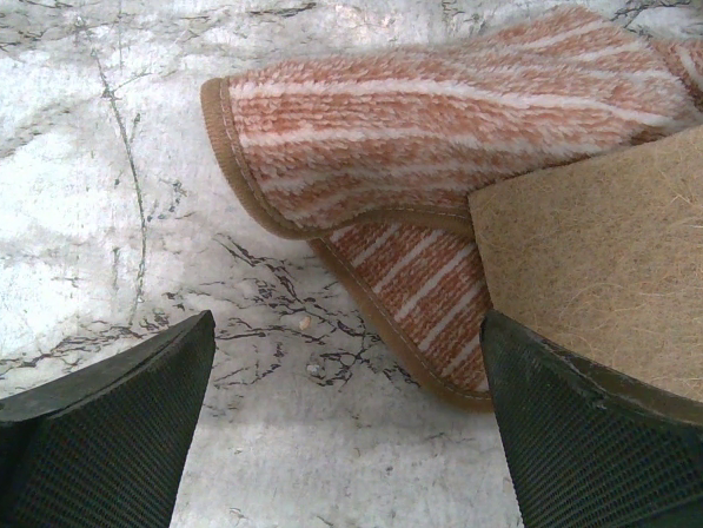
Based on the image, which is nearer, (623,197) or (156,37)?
(623,197)

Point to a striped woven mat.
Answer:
[446, 116]

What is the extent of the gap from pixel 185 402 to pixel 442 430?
0.10 m

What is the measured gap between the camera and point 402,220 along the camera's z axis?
0.18 m

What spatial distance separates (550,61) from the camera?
149 millimetres

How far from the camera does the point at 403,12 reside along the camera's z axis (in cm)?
21.5

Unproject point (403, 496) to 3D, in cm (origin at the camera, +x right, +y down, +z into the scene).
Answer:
(1.9, 8.4, 16.5)

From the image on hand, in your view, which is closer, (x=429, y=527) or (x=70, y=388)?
(x=70, y=388)

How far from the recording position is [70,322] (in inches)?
7.06

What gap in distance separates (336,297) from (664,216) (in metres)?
0.11

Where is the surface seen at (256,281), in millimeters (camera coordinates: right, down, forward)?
(-38, 7, 184)

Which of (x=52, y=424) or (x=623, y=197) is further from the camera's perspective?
(x=623, y=197)

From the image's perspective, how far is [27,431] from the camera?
66 millimetres

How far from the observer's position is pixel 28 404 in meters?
0.08

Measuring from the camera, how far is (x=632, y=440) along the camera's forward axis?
6.6cm

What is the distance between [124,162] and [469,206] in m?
0.14

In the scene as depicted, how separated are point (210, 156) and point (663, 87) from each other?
171mm

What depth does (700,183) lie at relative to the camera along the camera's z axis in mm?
134
